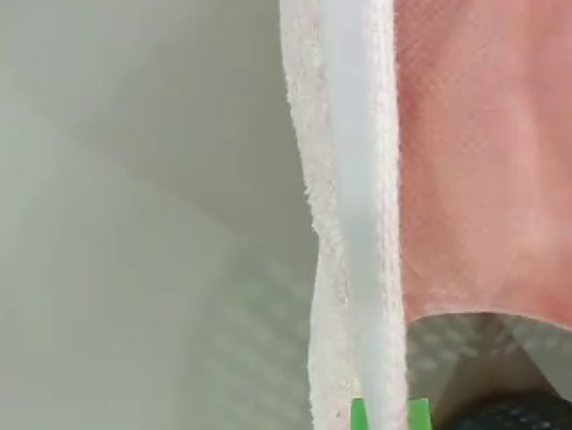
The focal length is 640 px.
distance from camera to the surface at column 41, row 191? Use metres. It's 0.484 m away.
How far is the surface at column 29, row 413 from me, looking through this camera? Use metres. Roughly 0.499 m from the viewpoint.
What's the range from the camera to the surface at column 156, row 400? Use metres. 0.509 m or so.
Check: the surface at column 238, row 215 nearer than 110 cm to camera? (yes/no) yes
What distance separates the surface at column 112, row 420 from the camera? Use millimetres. Close to 506 mm.
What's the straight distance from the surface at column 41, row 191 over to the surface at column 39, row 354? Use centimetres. ~13.2 cm
